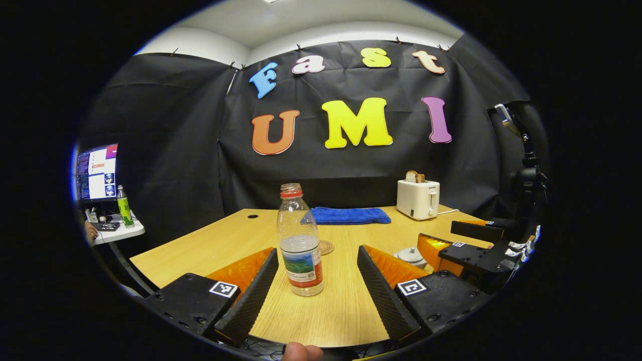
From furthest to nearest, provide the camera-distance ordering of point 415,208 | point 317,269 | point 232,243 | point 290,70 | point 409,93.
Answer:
point 290,70 → point 409,93 → point 415,208 → point 232,243 → point 317,269

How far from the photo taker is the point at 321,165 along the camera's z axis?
0.75 meters

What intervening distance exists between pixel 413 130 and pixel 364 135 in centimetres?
25.1

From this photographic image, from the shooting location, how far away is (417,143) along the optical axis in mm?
646

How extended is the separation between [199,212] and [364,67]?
1333mm

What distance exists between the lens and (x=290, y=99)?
2.625 feet

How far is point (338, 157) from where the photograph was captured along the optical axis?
0.74 m

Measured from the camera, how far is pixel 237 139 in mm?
833

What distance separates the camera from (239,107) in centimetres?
84.6

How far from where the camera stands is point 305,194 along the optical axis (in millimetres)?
780

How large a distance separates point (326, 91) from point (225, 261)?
94.2 centimetres

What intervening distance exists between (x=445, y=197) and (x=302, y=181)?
0.76 m

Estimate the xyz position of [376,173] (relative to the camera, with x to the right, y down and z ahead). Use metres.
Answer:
(0.261, -0.054, 0.703)

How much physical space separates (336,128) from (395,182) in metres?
0.41

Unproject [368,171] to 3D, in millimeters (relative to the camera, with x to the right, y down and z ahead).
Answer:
(221, -65, 709)

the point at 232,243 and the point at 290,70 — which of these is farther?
the point at 290,70

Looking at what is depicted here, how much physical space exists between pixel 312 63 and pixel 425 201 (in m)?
1.07

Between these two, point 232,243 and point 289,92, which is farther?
point 289,92

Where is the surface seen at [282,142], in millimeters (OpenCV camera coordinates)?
(-199, -249, 804)

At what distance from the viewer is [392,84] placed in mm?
643

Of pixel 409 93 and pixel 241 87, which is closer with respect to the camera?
pixel 409 93

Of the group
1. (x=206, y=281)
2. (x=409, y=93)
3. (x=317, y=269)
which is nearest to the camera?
(x=206, y=281)

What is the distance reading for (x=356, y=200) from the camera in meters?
0.75
